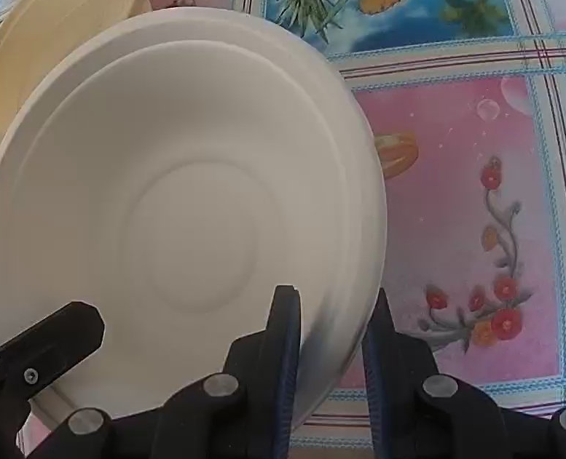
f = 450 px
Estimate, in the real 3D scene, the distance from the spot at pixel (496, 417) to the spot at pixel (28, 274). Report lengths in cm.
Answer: 16.2cm
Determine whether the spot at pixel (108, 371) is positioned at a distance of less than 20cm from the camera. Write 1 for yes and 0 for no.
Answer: 1
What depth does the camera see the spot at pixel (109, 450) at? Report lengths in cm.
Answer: 6.9cm
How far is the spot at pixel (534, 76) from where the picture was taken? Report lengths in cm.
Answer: 16.0cm
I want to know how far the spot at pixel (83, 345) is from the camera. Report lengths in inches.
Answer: 5.5in
